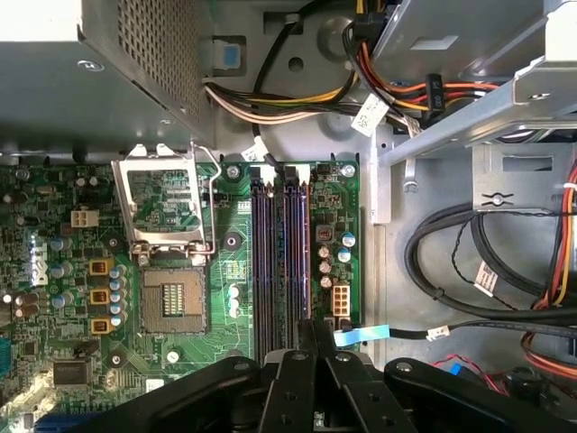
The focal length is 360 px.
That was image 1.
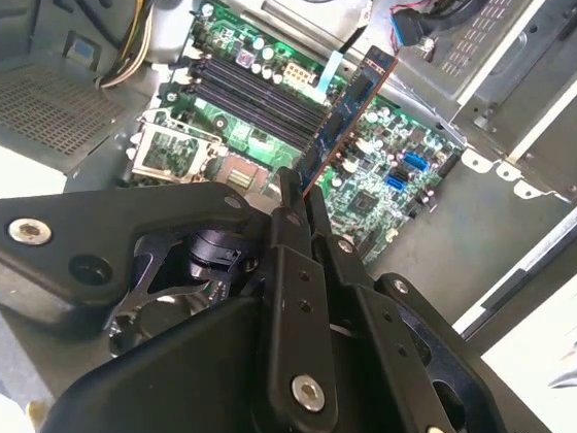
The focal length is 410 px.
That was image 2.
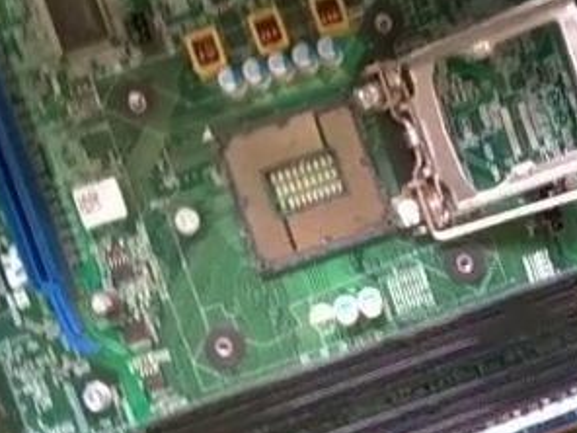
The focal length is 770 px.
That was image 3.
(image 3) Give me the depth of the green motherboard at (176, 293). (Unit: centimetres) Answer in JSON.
{"result_cm": 23.0}

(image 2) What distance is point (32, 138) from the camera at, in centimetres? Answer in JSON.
{"result_cm": 21.6}

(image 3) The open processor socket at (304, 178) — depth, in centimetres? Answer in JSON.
{"result_cm": 22.8}

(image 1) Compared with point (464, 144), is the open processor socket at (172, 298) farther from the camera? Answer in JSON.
{"result": true}

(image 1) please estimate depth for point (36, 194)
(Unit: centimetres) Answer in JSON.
{"result_cm": 22.1}

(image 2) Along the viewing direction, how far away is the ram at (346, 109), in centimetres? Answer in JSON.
{"result_cm": 14.7}

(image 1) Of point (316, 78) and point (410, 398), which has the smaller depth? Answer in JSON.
{"result": "point (410, 398)"}

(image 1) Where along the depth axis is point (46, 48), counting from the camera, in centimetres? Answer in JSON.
{"result_cm": 8.4}

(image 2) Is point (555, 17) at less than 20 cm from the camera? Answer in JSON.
{"result": false}

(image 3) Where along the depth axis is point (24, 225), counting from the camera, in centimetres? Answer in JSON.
{"result_cm": 22.5}

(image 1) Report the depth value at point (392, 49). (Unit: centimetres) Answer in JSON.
{"result_cm": 17.0}

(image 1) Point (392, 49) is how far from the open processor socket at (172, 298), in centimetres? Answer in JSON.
{"result_cm": 18.8}

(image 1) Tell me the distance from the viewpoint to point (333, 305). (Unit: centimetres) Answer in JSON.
{"result_cm": 21.4}

